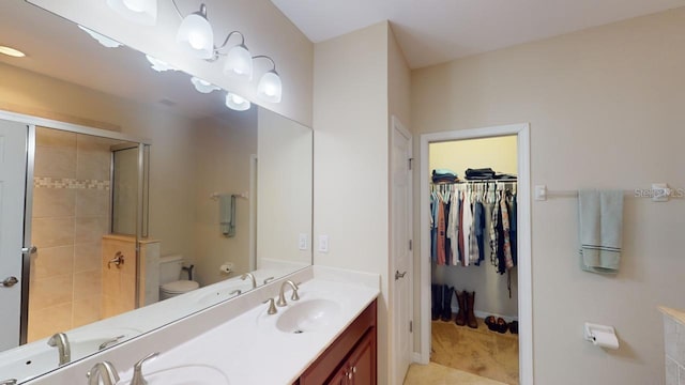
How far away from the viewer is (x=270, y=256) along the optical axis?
161 centimetres

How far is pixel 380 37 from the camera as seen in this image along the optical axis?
1.68 m

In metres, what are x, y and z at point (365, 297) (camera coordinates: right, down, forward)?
(0.14, 0.63, 1.52)

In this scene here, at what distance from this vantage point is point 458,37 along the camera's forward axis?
188 centimetres

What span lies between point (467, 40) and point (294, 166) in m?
1.61

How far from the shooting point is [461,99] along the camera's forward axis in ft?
7.06

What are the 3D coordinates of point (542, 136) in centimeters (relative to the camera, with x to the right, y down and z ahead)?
(149, -42, 189)

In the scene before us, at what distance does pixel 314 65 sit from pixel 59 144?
153 centimetres

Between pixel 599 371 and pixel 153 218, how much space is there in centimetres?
286

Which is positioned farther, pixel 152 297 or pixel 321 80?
pixel 321 80

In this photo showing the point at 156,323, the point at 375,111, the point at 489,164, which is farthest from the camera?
the point at 489,164

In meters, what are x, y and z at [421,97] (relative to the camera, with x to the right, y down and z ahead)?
(0.72, -0.86, 2.30)

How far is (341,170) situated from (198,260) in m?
1.01

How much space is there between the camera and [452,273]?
3.24 metres

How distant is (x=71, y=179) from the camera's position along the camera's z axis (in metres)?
0.81

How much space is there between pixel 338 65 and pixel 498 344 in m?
2.99

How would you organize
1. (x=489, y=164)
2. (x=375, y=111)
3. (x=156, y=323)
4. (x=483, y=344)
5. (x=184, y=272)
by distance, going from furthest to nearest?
(x=489, y=164) > (x=483, y=344) > (x=375, y=111) > (x=184, y=272) > (x=156, y=323)

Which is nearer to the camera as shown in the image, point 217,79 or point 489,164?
point 217,79

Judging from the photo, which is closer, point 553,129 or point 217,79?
point 217,79

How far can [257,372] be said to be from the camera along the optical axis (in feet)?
2.75

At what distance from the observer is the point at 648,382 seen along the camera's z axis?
1.62m

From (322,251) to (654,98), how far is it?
241 cm

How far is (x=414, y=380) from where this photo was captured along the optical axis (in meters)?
2.04
